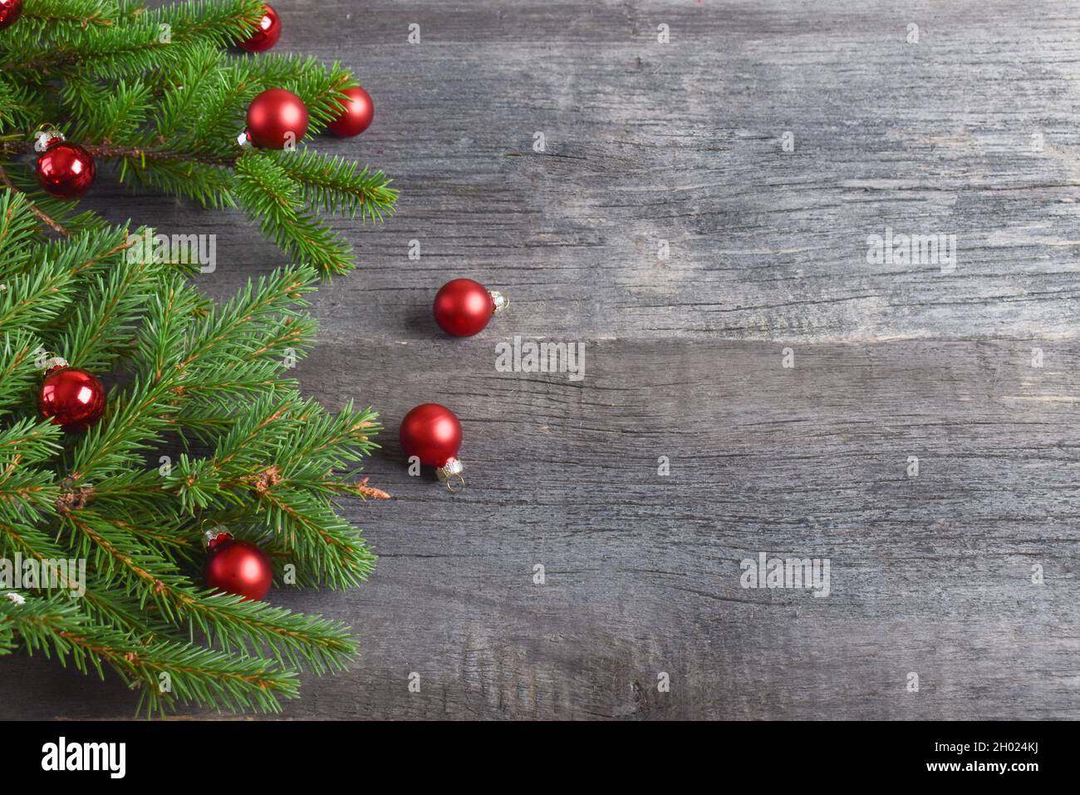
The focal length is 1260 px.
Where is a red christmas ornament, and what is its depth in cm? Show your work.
Location: (433, 438)
Opposite edges: (416, 407), (463, 481)
Span in pixels = √((463 - 416)² + (481 - 407)²) = 88 px
True span ≈ 4.1 cm
Depth = focal length × true span / span in pixels = 1260 × 4.1 / 88 = 58.7 cm
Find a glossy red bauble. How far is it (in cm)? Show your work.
Location: (238, 568)
Opposite edges: (208, 549), (269, 586)
Span in pixels = √((269 - 208)² + (586 - 549)²) = 71 px
True span ≈ 3.1 cm
Depth = focal length × true span / span in pixels = 1260 × 3.1 / 71 = 55.0 cm
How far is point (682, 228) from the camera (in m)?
0.630
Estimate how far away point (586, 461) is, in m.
0.601
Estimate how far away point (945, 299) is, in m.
0.625
